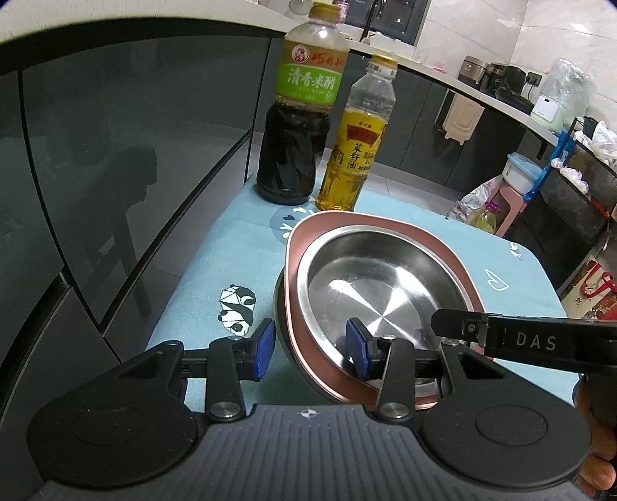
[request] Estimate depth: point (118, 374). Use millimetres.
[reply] Looks like 68 mm.
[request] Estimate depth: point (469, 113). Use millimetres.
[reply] Looks like 1208 mm.
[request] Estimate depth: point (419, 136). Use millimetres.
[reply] Looks like 1468 mm.
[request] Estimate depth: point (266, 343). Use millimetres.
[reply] Looks like 121 mm.
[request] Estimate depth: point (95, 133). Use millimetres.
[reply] Looks like 190 mm.
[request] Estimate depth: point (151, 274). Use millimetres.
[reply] Looks like 404 mm.
